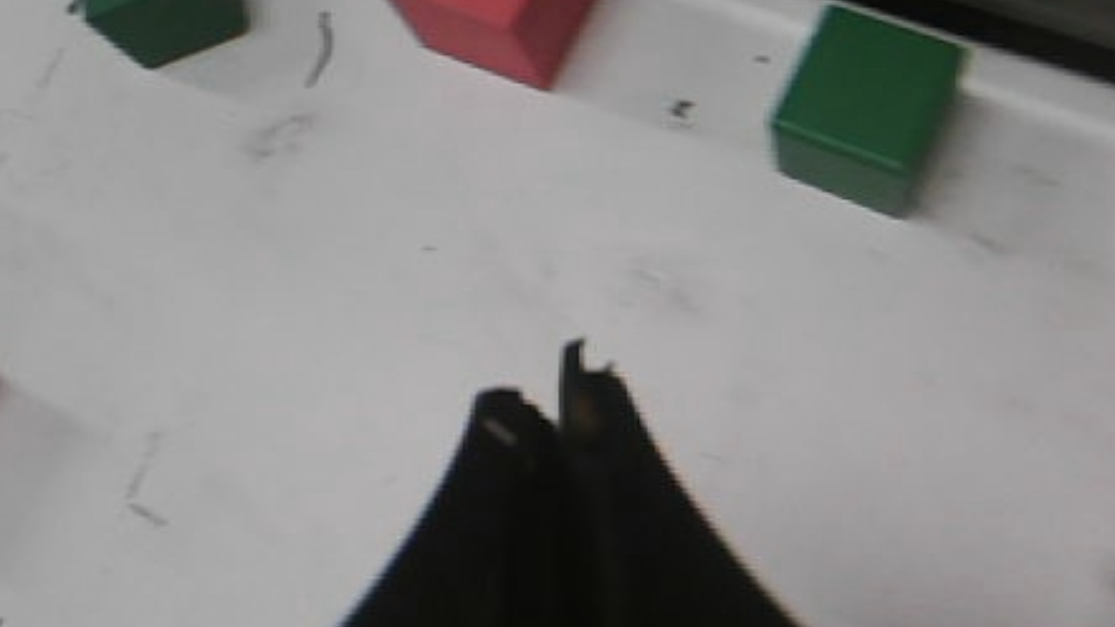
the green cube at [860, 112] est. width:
48 millimetres.
